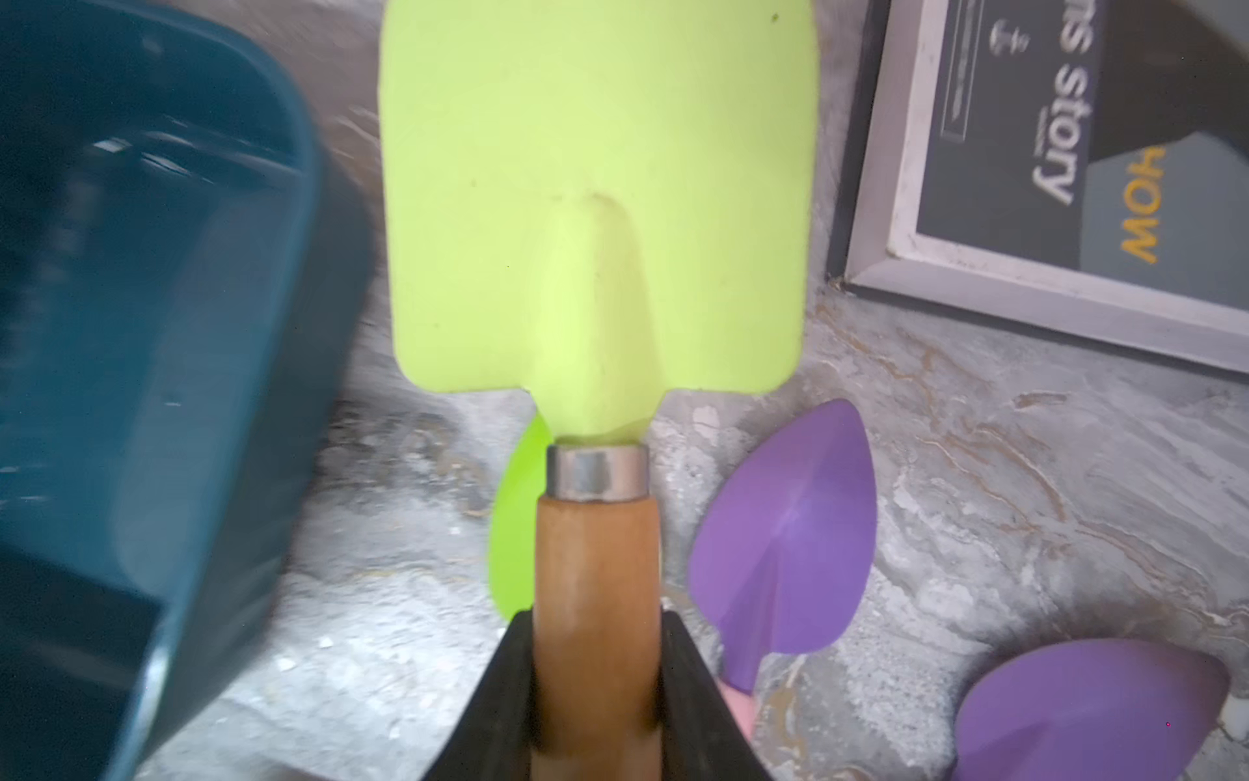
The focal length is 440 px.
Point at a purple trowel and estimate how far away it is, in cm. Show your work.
Pixel: (782, 554)
Edges: (718, 494), (851, 617)
Size in pixels = √((851 - 718)² + (617 - 494)²) = 181 px
Real size ≈ 7.5 cm
Depth = focal length × real size / size in pixels = 440 × 7.5 / 181 = 18.2 cm
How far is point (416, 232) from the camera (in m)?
0.074
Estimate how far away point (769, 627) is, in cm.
18.4
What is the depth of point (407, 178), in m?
0.073
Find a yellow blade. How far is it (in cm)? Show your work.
Pixel: (600, 137)
Edges: (386, 220), (808, 220)
Size in pixels = 808 - 386 = 422 px
Real size ≈ 7.3 cm
Depth = focal length × real size / size in pixels = 440 × 7.3 / 422 = 7.6 cm
